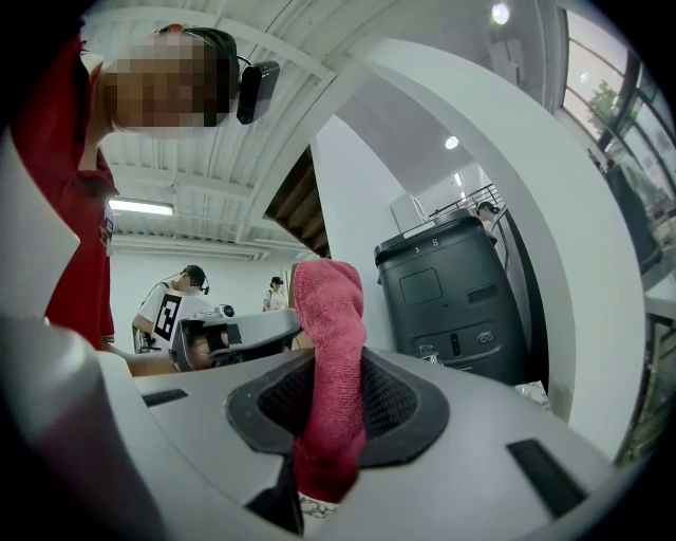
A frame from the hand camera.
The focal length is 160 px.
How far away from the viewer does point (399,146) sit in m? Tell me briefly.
The estimated depth of point (399,146) from the camera is 2.51 meters.
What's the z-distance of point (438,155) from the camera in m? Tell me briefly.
Seen from the camera, point (438,155) lies at a depth of 2.66 meters.
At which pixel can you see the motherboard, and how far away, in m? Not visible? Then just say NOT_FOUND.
NOT_FOUND
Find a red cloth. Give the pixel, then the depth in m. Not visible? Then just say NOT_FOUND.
(330,316), 0.10 meters
